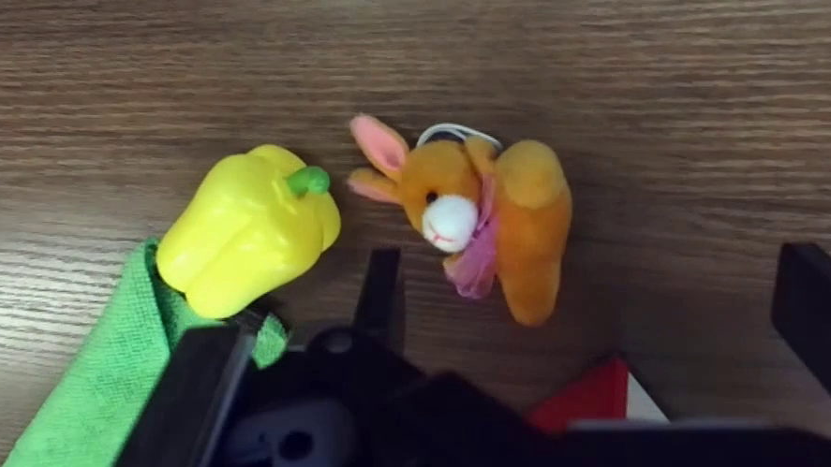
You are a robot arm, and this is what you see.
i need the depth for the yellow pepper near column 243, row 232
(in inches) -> 9.0 inches.
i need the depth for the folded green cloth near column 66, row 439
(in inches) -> 11.8 inches.
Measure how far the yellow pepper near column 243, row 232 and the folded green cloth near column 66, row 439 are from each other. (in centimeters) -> 15.6 centimeters.
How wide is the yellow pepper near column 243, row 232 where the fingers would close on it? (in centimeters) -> 4.5 centimeters.
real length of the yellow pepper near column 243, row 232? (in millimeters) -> 65 millimeters.
